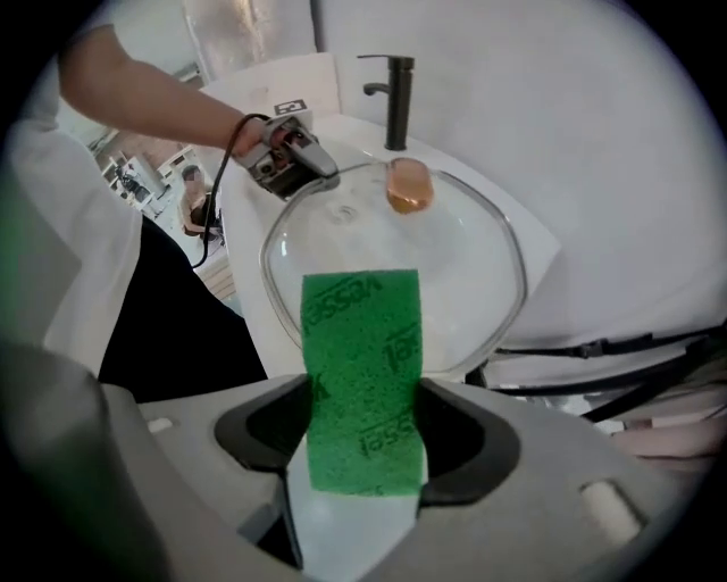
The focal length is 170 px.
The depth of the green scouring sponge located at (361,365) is 10.2cm.
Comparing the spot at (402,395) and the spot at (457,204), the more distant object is the spot at (457,204).
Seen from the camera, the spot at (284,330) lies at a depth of 15.0cm.
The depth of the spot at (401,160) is 13.4cm.
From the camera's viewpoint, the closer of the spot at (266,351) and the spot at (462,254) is the spot at (266,351).
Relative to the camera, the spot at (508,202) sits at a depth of 20.7cm.
